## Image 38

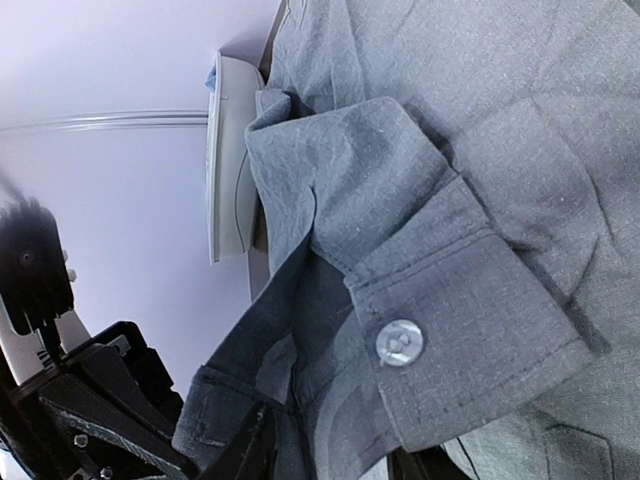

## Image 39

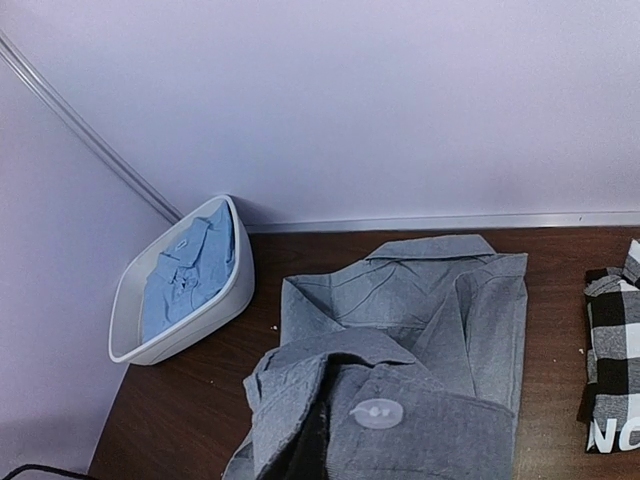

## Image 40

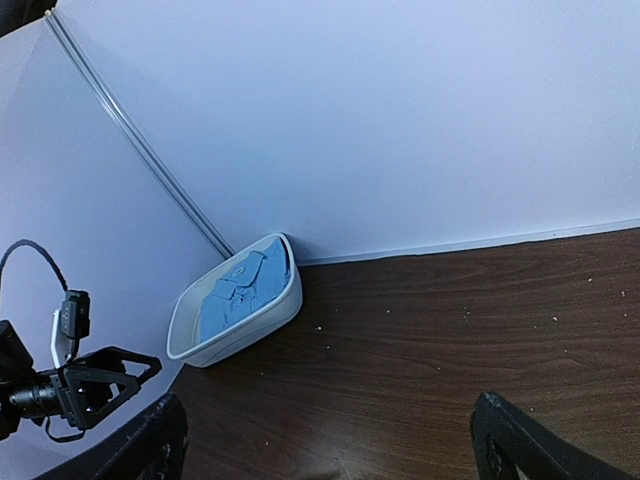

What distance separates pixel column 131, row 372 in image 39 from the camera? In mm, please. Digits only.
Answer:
598
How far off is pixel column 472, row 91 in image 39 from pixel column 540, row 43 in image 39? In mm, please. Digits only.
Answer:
91
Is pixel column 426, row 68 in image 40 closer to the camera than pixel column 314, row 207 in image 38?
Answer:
no
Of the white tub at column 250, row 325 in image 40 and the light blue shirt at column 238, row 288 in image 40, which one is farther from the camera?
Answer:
light blue shirt
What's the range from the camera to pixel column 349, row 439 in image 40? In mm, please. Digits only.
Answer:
420
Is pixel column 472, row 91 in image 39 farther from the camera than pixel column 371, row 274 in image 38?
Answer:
yes
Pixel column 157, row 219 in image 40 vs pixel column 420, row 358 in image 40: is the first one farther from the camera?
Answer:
yes
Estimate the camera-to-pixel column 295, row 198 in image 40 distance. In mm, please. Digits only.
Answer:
725
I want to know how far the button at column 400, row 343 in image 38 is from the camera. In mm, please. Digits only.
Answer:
83
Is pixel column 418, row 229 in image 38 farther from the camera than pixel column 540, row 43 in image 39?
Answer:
no
